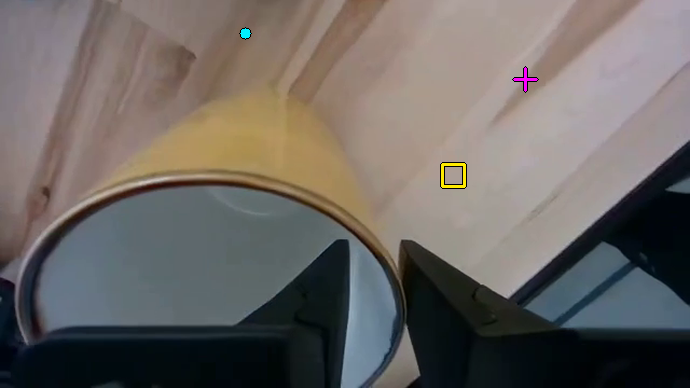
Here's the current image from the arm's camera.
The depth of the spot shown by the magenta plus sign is 8in.
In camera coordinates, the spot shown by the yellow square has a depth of 9in.
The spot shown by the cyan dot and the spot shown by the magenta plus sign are 6in apart.
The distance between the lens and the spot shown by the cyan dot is 7in.
